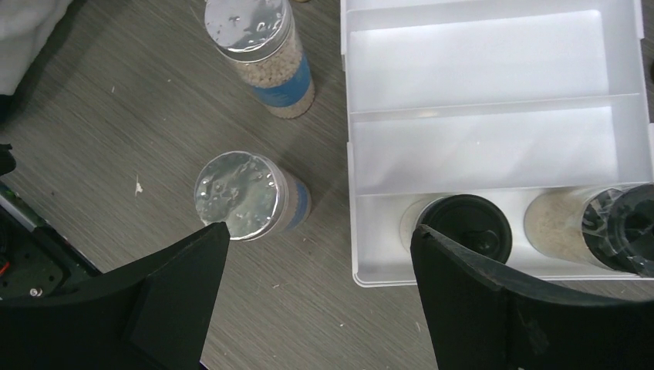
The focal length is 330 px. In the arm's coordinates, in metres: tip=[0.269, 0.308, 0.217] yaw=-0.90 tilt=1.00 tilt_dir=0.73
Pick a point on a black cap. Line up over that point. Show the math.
Black cap: at (462, 216)
Going straight down, the gripper lands at: (338, 230)
Offset right in the picture ≈ 0.091 m
Offset up in the picture ≈ 0.008 m
Picture right, in the arm's axes = (cos(yaw), sin(yaw)) = (cos(-0.90), sin(-0.90)) = (0.622, -0.783)
Picture up, in the arm's axes = (-sin(yaw), cos(yaw)) = (0.783, 0.622)
Move = offset right × picture right + offset up × picture up = 0.091 × (0.622, -0.783) + 0.008 × (0.783, 0.622) = (0.063, -0.066) m
Goal = tip + move = (0.269, 0.308) + (0.063, -0.066) = (0.332, 0.242) m
Distance to move = √(0.063² + (-0.066)²) = 0.091 m
Lined up before the move (within 0.02 m)? 0.091 ≥ 0.02, so no
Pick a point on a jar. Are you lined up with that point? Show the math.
Jar: at (589, 225)
Going straight down, the gripper lands at: (338, 230)
Offset right in the picture ≈ 0.183 m
Offset up in the picture ≈ 0.002 m
Picture right, in the arm's axes = (cos(yaw), sin(yaw)) = (cos(-0.90), sin(-0.90)) = (0.622, -0.783)
Picture up, in the arm's axes = (-sin(yaw), cos(yaw)) = (0.783, 0.622)
Move = offset right × picture right + offset up × picture up = 0.183 × (0.622, -0.783) + 0.002 × (0.783, 0.622) = (0.115, -0.142) m
Goal = tip + move = (0.269, 0.308) + (0.115, -0.142) = (0.384, 0.166) m
Distance to move = √(0.115² + (-0.142)²) = 0.183 m
Lined up (within 0.02 m)? 0.183 ≥ 0.02, so no
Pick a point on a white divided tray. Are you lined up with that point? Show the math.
White divided tray: at (498, 99)
Going straight down, the gripper lands at: (338, 230)
Offset right in the picture ≈ 0.166 m
Offset up in the picture ≈ 0.130 m
Picture right, in the arm's axes = (cos(yaw), sin(yaw)) = (cos(-0.90), sin(-0.90)) = (0.622, -0.783)
Picture up, in the arm's axes = (-sin(yaw), cos(yaw)) = (0.783, 0.622)
Move = offset right × picture right + offset up × picture up = 0.166 × (0.622, -0.783) + 0.130 × (0.783, 0.622) = (0.205, -0.049) m
Goal = tip + move = (0.269, 0.308) + (0.205, -0.049) = (0.474, 0.259) m
Distance to move = √(0.205² + (-0.049)²) = 0.211 m
Lined up (within 0.02 m)? 0.211 ≥ 0.02, so no
